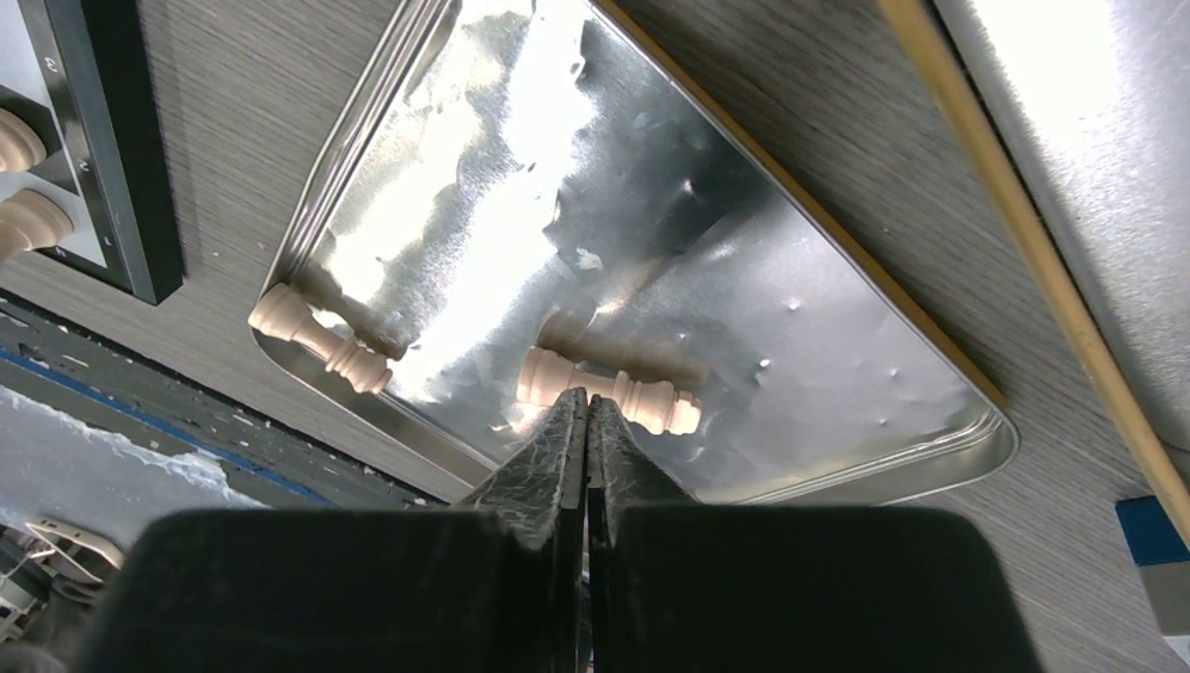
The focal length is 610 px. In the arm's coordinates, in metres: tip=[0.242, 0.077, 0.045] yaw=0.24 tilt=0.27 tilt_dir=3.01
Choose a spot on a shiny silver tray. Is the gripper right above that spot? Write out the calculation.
Shiny silver tray: at (539, 206)
Going straight down, the gripper lands at: (618, 314)
Error right in the image ≈ -0.021 m
Error up in the image ≈ 0.033 m
Image right, in the arm's axes = (cos(yaw), sin(yaw)) = (cos(0.24), sin(0.24)) = (0.971, 0.238)
Image up, in the arm's axes = (-sin(yaw), cos(yaw)) = (-0.238, 0.971)
Move = error right × image right + error up × image up = -0.021 × (0.971, 0.238) + 0.033 × (-0.238, 0.971) = (-0.028, 0.027) m
New position = tip + move = (0.242, 0.077) + (-0.028, 0.027) = (0.214, 0.104) m
Length of the move = √((-0.028)² + 0.027²) = 0.039 m
Lined up (within 0.02 m)? 0.039 ≥ 0.02, so no
